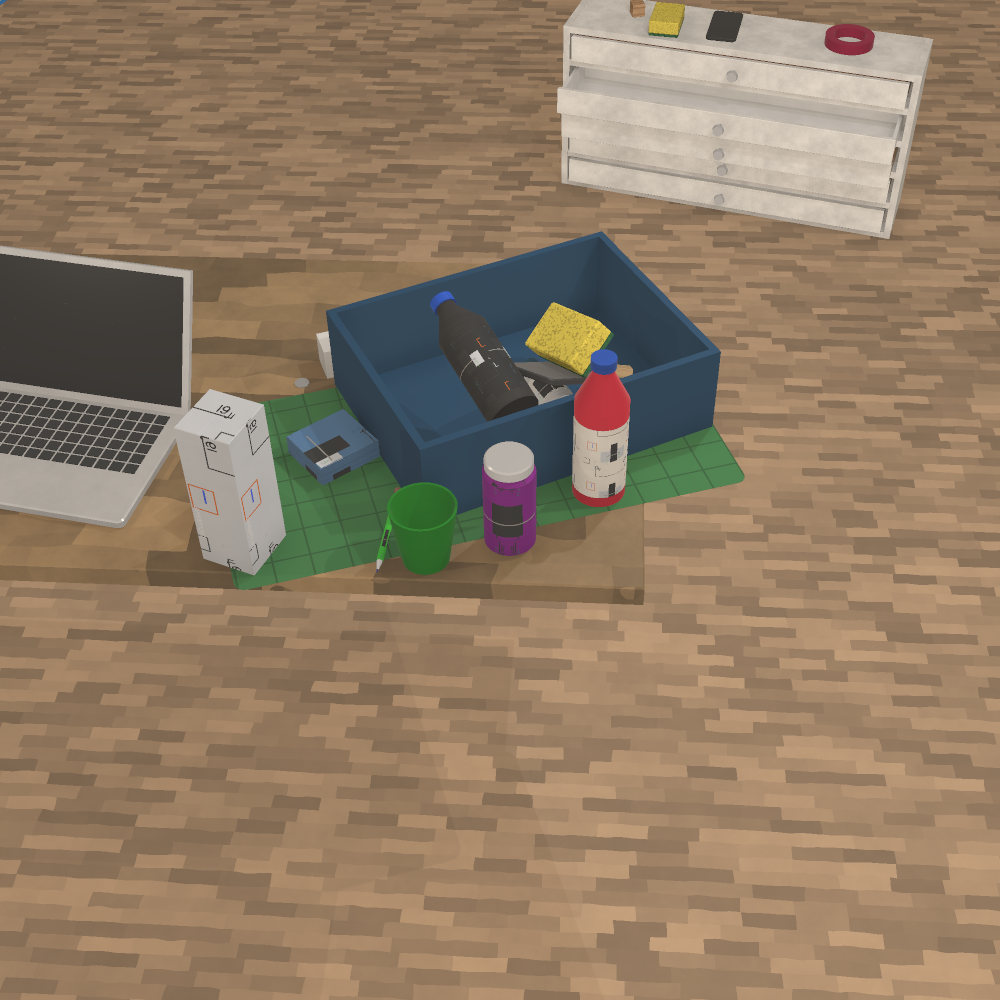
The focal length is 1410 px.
- farther object (pixel (503, 253) | the sponge at pixel (568, 338)): pixel (503, 253)
- line length the sponge at pixel (568, 338) to pixel (503, 253): 5.8 feet
- the bottle at pixel (480, 360) distance from viewpoint: 5.5 feet
- pixel (545, 379) camera range: 5.5 feet
- straight-line distance the laptop at pixel (89, 381) to the bottle at pixel (480, 360): 1.8 feet
- proximity winner pixel (494, 330) vs pixel (656, 509): pixel (494, 330)
- the laptop at pixel (89, 381) camera distance: 6.0 feet
- pixel (666, 405) depth: 5.7 feet
